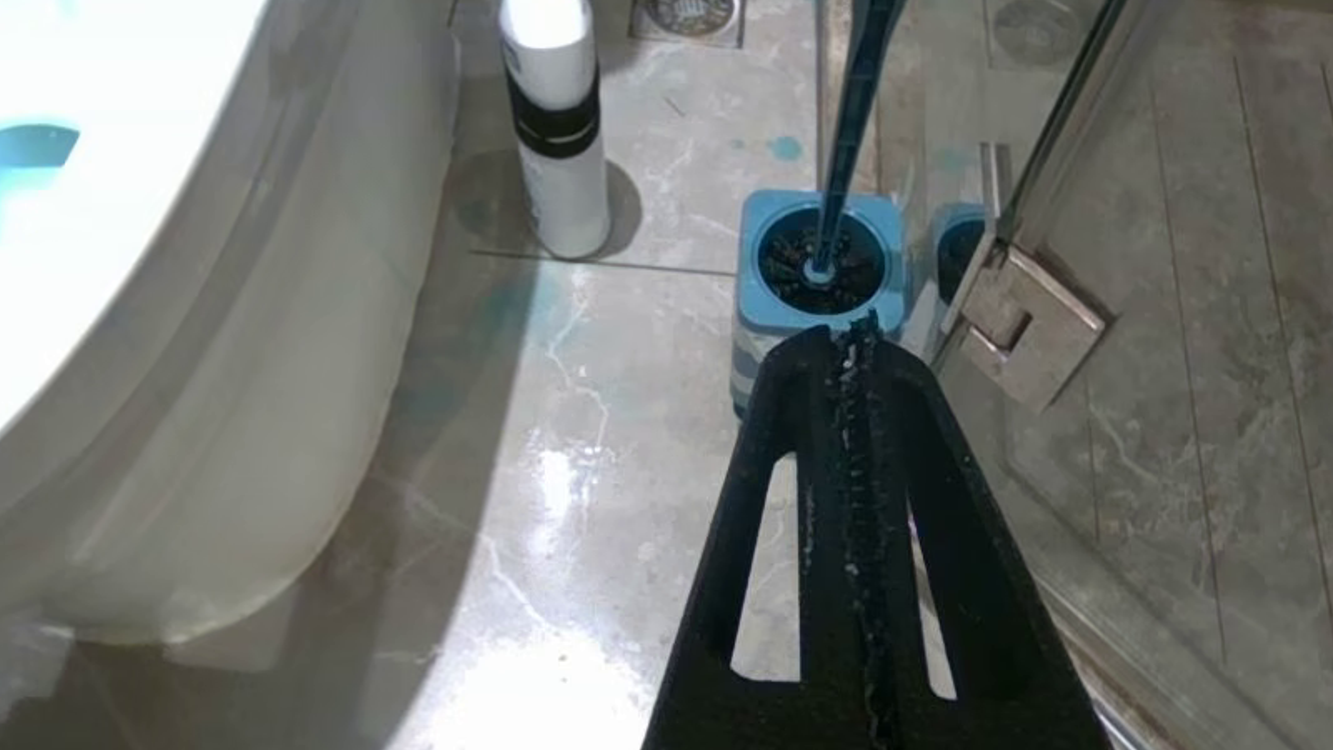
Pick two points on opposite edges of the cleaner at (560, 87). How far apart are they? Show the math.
True span ≈ 5.9 cm
Edge pixels: (508, 96), (599, 82)
Span in pixels = √((599 - 508)² + (96 - 82)²) = 92 px
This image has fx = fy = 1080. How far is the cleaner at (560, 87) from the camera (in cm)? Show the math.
Depth = focal length · true span / span in pixels = 1080 · 5.9 / 92 = 69.3 cm
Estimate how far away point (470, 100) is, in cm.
89.8
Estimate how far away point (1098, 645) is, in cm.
68.8
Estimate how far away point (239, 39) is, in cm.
40.8
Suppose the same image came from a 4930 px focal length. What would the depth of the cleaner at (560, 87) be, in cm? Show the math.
Depth = focal length · true span / span in pixels = 4930 · 5.9 / 92 = 316.2 cm
